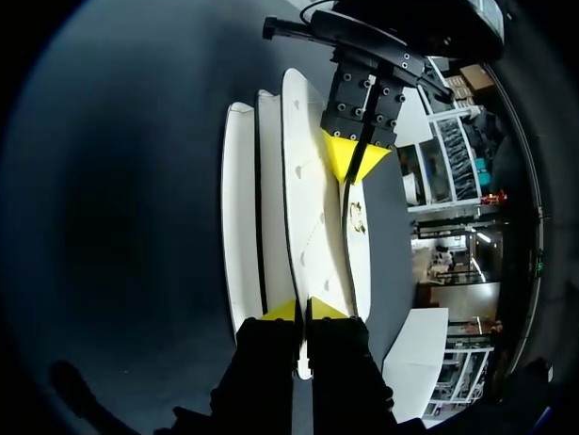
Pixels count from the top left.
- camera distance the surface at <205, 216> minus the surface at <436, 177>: -74.6in
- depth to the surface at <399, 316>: 17.1in
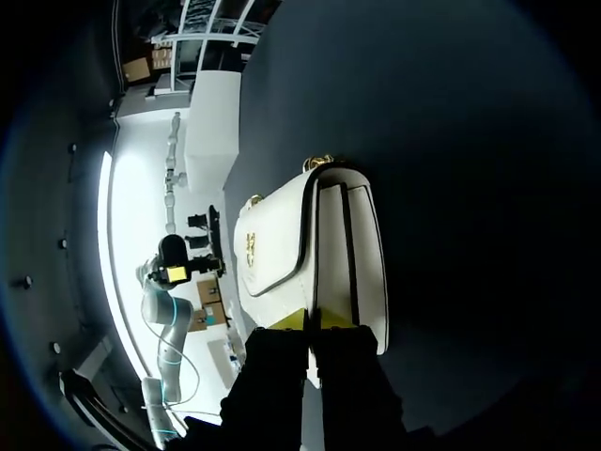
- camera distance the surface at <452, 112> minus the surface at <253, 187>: -11.5in
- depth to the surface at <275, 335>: 3.0in
